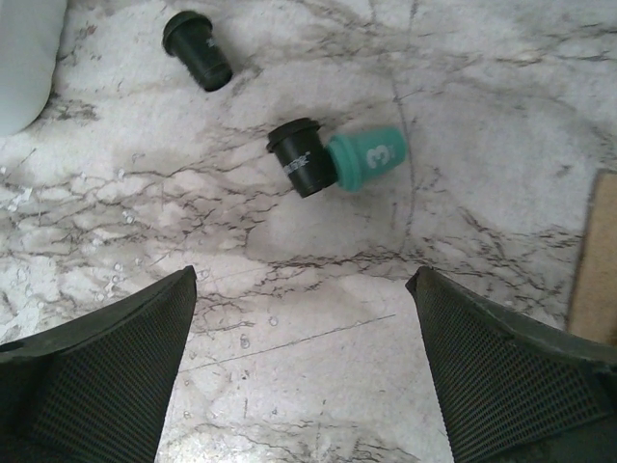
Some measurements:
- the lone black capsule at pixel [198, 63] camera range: 24.0 cm
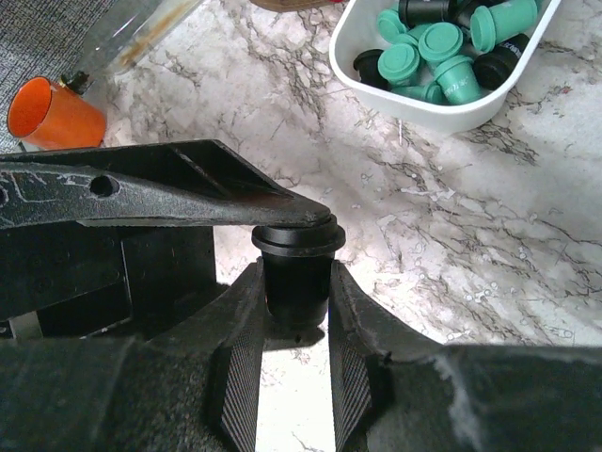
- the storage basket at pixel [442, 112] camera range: 28.1 cm
